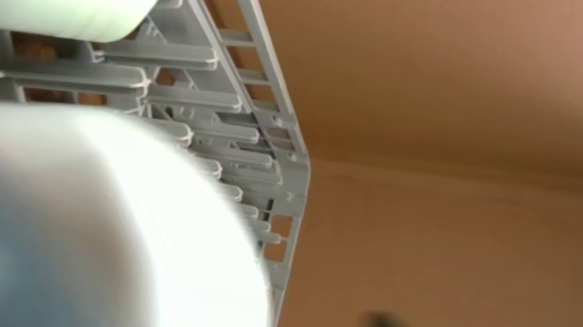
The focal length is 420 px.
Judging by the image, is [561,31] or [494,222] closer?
[561,31]

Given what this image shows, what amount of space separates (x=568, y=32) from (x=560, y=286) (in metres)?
0.41

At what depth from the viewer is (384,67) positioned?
0.48m

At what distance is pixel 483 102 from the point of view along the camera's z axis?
20.02 inches

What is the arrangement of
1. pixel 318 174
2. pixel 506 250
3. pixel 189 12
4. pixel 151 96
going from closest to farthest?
pixel 189 12
pixel 151 96
pixel 506 250
pixel 318 174

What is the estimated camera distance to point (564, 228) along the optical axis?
2.123 ft

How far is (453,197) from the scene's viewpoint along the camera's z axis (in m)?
0.70

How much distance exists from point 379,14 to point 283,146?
0.18 meters

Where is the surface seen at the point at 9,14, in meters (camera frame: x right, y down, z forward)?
(-0.088, -0.046, 0.125)

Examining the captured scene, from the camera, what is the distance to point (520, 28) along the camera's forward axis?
0.39 metres

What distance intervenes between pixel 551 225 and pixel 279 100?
0.51 m

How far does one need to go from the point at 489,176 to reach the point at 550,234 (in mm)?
122

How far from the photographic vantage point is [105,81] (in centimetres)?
20.2

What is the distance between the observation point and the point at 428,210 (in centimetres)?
69.6

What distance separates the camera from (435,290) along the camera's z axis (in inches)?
25.37

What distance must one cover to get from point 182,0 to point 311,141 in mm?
440

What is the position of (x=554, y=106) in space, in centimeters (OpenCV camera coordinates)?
(30.0, -6.5, 48.8)

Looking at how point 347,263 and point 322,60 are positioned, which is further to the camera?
point 347,263

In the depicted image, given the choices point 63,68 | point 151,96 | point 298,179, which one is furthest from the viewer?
point 298,179

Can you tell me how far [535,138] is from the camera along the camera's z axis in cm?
56.5

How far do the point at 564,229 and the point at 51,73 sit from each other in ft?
2.34

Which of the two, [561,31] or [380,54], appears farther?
[380,54]

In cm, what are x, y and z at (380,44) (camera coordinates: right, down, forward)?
(9.1, -12.3, 43.8)
